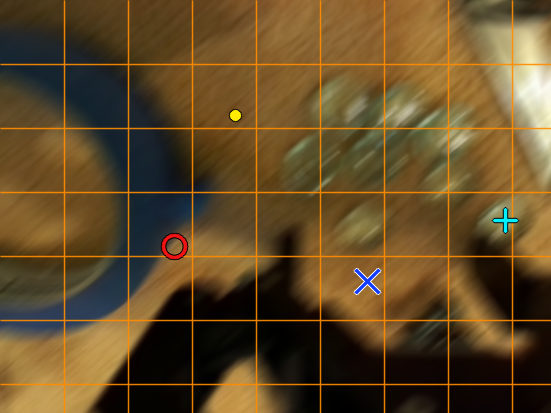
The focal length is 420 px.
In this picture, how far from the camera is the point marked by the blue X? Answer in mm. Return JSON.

{"estimate_mm": 171}

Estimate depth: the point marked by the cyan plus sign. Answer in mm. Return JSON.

{"estimate_mm": 158}

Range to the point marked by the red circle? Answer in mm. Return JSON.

{"estimate_mm": 173}

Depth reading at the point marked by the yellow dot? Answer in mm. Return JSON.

{"estimate_mm": 151}

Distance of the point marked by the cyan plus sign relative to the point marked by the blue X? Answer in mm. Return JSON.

{"estimate_mm": 59}

